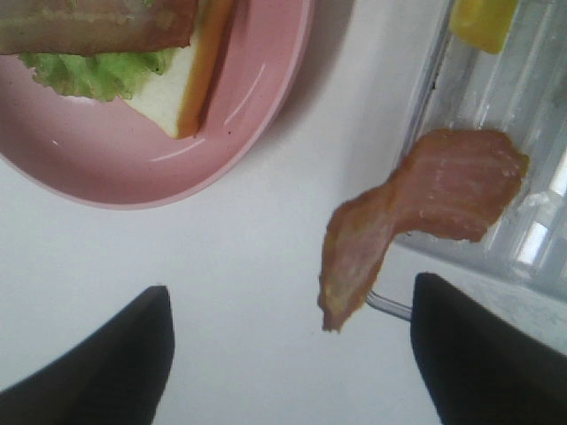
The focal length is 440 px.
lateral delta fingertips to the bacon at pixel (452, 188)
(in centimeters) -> To line the gripper up with the bacon at pixel (452, 188), it needs to move 7.2 cm to the right.
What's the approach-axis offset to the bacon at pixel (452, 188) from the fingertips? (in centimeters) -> Counting only the direction the gripper points, the bacon at pixel (452, 188) is ahead of the jaw tips by 7.3 cm.
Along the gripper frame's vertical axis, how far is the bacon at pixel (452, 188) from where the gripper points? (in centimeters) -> For the arm to point straight at the bacon at pixel (452, 188), its up/down shift in the gripper's own frame is 0.9 cm up.
